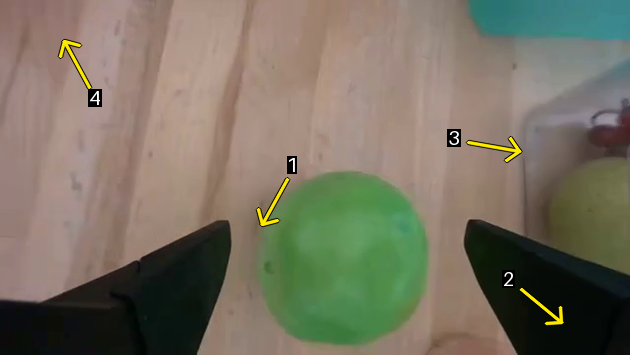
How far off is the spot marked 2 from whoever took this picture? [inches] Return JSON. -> {"result_in": 2.7}
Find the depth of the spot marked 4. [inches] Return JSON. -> {"result_in": 6.8}
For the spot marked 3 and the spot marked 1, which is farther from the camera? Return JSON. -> {"result": "spot marked 3"}
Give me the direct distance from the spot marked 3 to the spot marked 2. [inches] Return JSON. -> {"result_in": 7.2}
